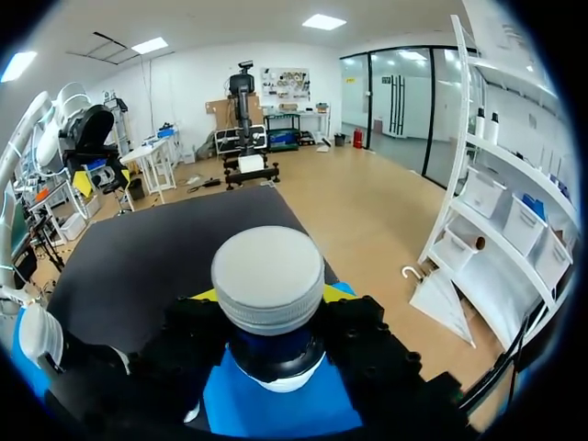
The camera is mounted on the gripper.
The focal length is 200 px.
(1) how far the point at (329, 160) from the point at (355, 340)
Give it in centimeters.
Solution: 328.7 cm.
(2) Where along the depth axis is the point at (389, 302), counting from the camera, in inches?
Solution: 39.3 in.
